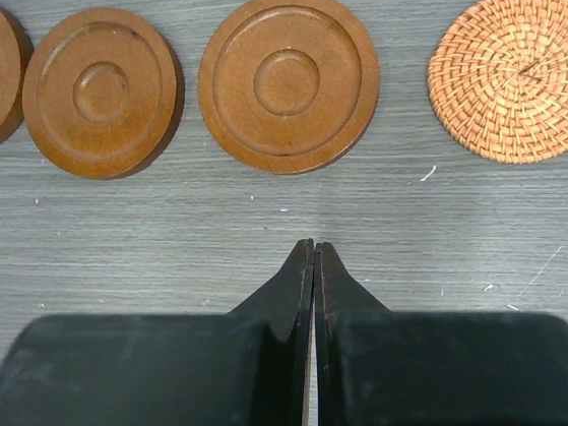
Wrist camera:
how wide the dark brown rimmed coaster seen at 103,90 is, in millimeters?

108 mm

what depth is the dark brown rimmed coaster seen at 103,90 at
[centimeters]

25.8 cm

